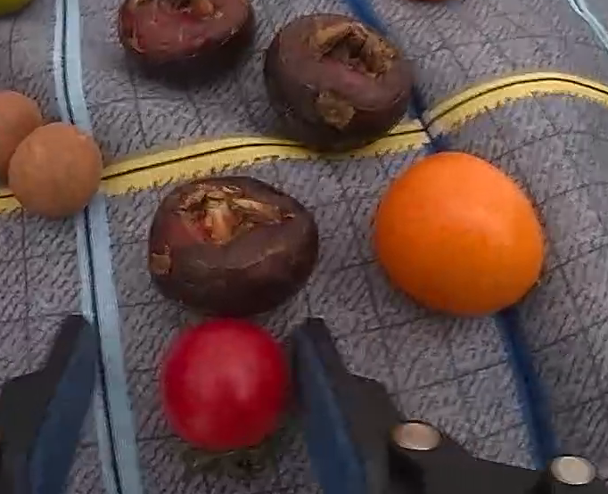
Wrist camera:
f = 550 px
Seen from the camera, the spot at x=13, y=364 lies at a depth of 12.1 cm.
The real-world distance between the spot at x=341, y=131 and the spot at x=149, y=13 is approximately 6.4 cm.
As the crow flies, the spot at x=89, y=200 to the spot at x=215, y=46 is 5.4 cm.
